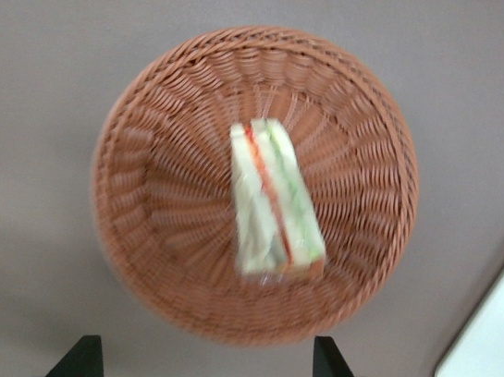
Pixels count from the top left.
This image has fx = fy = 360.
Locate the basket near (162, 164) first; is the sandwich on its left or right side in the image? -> right
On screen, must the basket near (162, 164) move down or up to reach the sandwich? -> down
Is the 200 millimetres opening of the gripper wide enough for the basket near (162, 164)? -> No
